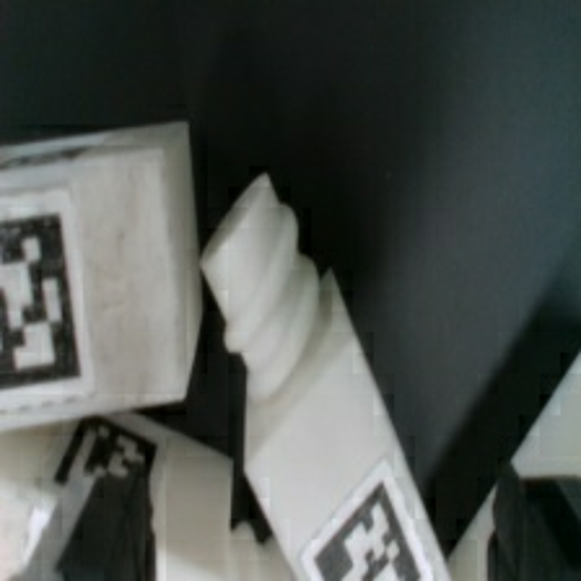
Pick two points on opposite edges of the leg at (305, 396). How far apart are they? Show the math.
Real size ≈ 3.0 cm
Endpoints: (246, 420), (369, 372)
Size in pixels = √((369 - 246)² + (420 - 372)²) = 132 px
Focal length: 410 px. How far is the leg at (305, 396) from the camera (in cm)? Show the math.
Depth = focal length · real size / size in pixels = 410 · 3.0 / 132 = 9.3 cm
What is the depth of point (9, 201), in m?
0.08
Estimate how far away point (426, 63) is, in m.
0.11
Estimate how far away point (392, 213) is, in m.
0.12
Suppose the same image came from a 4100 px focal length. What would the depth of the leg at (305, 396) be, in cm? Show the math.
Depth = focal length · real size / size in pixels = 4100 · 3.0 / 132 = 93.2 cm
